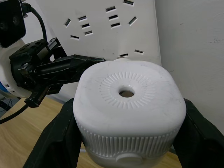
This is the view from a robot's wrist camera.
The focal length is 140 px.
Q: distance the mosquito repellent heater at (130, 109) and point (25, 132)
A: 44.1 cm
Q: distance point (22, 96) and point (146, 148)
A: 14.4 cm
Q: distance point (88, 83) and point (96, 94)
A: 1.0 cm
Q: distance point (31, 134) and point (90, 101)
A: 40.9 cm
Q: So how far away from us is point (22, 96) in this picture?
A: 14.9 cm
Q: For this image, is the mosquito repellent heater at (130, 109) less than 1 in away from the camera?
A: nope
